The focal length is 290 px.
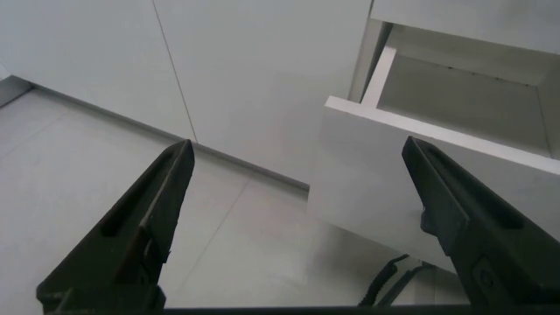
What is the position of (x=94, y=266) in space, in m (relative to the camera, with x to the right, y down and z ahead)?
(-0.045, 0.026, 0.070)

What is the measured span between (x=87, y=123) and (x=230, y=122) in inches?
25.58

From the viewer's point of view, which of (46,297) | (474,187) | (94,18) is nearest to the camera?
(46,297)

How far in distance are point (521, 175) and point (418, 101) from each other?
313 mm

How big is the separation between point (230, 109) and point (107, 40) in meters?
0.334

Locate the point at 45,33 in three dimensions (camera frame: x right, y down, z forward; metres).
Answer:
(-0.610, -0.337, 0.742)

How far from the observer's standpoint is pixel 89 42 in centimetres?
69.5

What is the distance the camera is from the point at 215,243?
76.5cm

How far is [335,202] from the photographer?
376 millimetres

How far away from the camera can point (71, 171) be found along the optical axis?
895mm

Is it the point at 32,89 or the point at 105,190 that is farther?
the point at 32,89

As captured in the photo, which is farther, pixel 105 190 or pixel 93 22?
pixel 105 190

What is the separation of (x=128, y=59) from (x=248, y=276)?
24.04 inches

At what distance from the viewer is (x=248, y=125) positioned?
2.249ft

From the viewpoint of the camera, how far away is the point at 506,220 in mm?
82

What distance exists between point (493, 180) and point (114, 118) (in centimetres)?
112.7

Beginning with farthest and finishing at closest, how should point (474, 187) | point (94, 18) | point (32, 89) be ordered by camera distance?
point (32, 89)
point (94, 18)
point (474, 187)

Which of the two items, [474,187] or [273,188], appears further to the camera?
[273,188]

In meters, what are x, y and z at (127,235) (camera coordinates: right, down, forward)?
(-0.042, 0.021, 0.079)

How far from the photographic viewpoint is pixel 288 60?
50.4 centimetres

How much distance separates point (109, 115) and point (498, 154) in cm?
115.5

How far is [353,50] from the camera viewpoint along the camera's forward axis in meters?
0.441

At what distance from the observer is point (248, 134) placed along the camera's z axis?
71.1 centimetres
